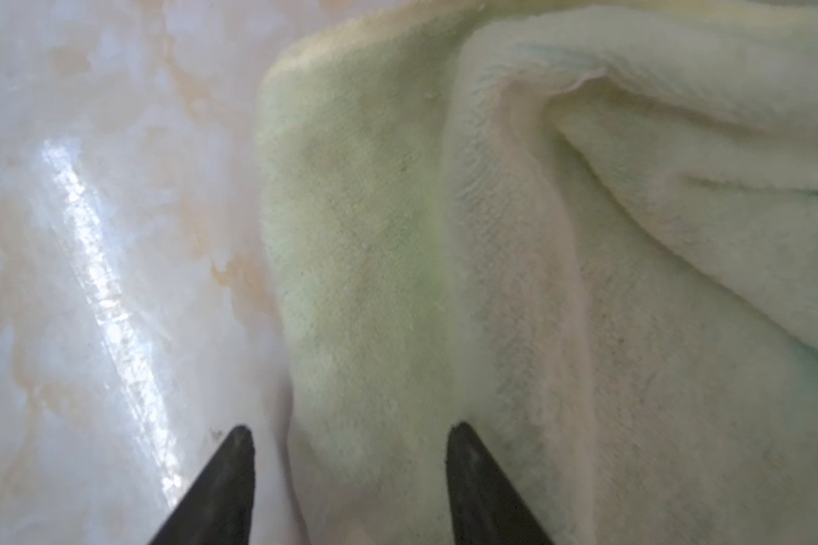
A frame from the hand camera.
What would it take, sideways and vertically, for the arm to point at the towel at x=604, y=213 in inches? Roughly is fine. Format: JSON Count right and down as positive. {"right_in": 3, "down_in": -1}
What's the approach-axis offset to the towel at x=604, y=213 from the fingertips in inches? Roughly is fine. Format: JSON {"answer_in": 2}
